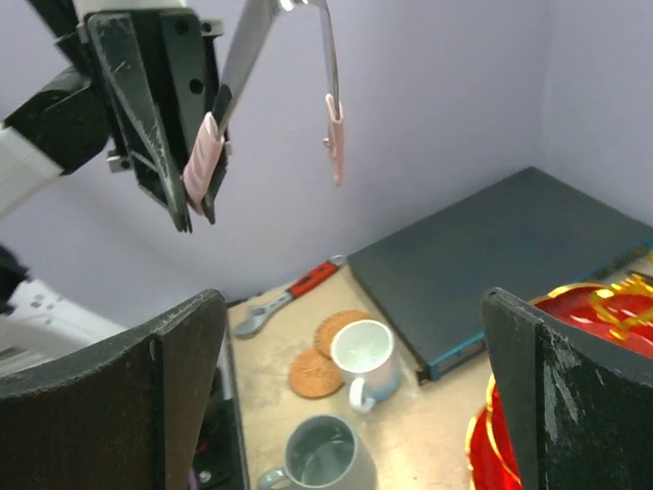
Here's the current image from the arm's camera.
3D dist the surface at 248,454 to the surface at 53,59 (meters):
0.602
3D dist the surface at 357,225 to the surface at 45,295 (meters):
0.545
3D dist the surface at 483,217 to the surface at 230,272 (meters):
0.493
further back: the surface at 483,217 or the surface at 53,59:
surface at 483,217
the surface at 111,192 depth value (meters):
0.732
